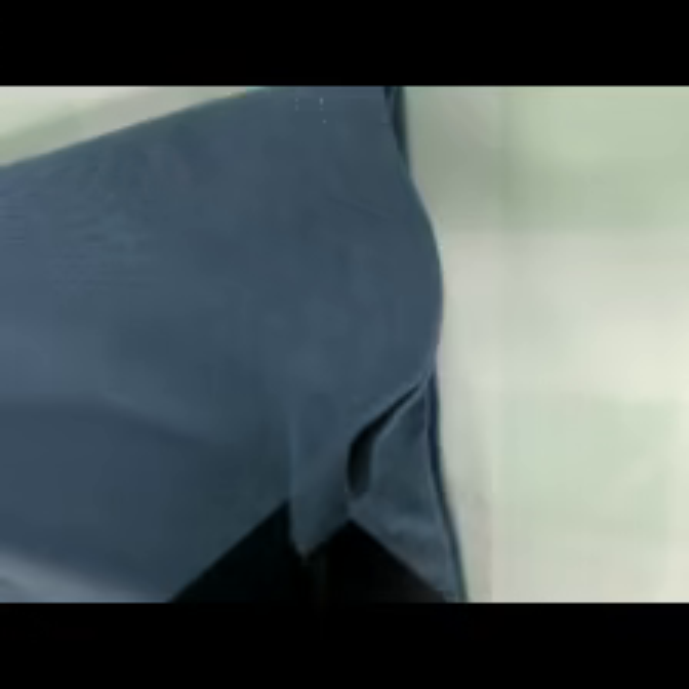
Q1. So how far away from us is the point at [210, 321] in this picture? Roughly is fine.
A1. About 21cm

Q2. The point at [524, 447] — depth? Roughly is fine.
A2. About 19cm

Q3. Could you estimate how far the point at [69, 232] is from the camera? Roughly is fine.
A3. About 21cm

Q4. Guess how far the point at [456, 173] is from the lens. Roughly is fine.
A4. About 17cm

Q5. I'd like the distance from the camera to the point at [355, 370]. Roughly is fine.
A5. About 20cm

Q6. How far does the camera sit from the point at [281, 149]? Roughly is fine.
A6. About 18cm

